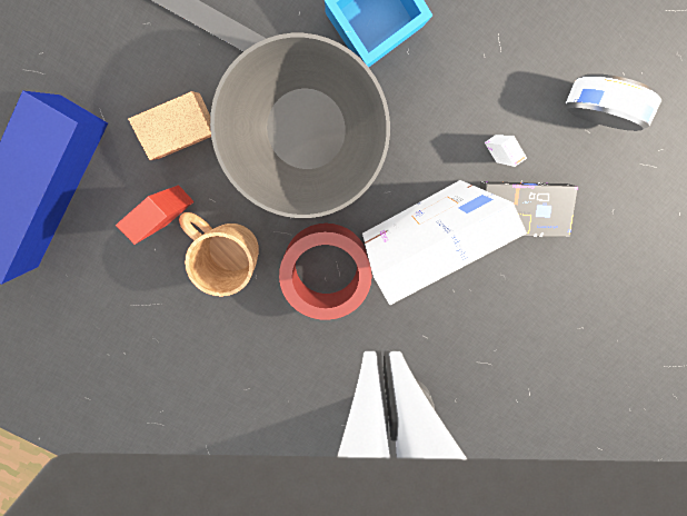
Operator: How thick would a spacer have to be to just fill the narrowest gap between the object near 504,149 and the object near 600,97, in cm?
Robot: 7.0 centimeters.
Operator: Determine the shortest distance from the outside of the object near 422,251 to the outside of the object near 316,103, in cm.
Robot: 5.2 centimeters.
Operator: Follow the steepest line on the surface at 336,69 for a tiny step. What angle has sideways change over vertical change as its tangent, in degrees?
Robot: 31 deg.
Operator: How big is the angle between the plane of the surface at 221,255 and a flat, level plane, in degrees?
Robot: 0 deg.
